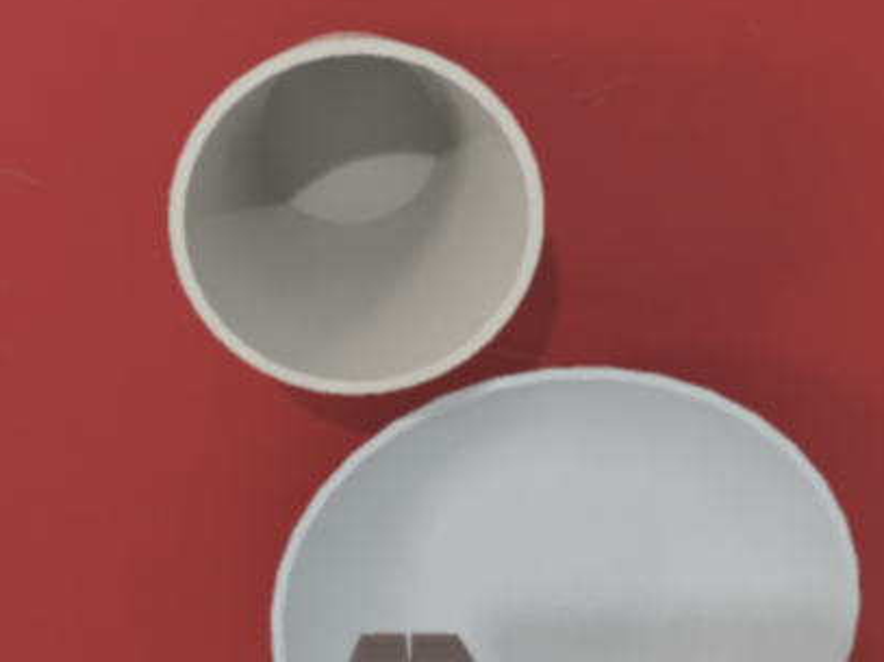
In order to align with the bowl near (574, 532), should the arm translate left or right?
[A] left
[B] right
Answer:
B
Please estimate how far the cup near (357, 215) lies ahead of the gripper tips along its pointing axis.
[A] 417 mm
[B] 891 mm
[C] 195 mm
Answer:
C
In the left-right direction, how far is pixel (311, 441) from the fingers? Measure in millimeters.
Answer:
13 mm left.
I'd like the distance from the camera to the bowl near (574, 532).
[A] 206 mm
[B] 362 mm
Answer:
B
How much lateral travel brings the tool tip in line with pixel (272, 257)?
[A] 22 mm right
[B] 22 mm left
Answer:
B
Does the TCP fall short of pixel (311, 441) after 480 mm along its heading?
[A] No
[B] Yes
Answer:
A
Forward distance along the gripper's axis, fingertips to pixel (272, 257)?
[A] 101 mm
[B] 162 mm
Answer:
B
